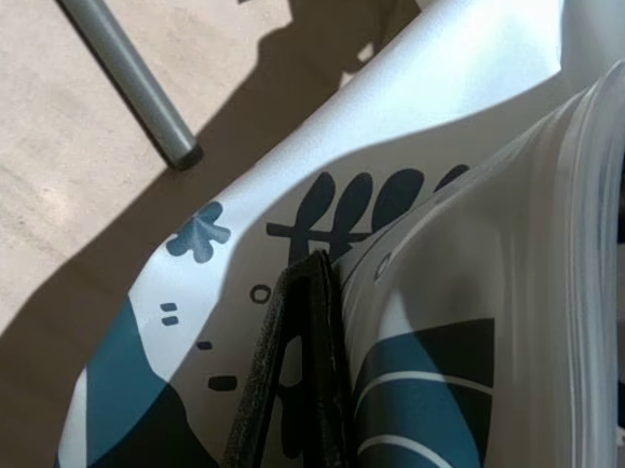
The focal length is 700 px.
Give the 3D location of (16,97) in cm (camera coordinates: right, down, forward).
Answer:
(-7.8, -3.6, 18.5)

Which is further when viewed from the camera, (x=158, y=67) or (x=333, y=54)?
(x=333, y=54)

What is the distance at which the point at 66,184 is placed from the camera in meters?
0.19

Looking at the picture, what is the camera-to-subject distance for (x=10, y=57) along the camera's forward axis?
0.19m

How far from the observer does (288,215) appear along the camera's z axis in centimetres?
13.9

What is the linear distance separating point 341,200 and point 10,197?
9.3cm

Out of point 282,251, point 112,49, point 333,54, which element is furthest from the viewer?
point 333,54

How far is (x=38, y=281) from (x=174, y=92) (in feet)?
0.23

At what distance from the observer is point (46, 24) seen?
0.633 feet

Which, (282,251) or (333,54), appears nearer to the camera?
(282,251)

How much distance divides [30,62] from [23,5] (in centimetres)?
1.5

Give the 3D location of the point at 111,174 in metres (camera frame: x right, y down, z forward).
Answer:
(-0.057, -0.017, 0.199)

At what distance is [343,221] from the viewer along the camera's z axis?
0.14 m

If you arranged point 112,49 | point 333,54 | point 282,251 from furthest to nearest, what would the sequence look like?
point 333,54, point 112,49, point 282,251

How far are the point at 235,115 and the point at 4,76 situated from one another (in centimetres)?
7.2

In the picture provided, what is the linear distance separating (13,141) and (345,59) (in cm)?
12.8

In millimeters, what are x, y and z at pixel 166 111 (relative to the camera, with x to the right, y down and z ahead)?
(-42, -35, 204)

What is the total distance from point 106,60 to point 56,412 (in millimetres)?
98

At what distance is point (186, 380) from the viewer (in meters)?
0.13

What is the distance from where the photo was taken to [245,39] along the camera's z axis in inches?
9.26

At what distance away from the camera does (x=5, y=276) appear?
177 mm

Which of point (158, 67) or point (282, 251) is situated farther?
point (158, 67)

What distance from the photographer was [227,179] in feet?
0.73
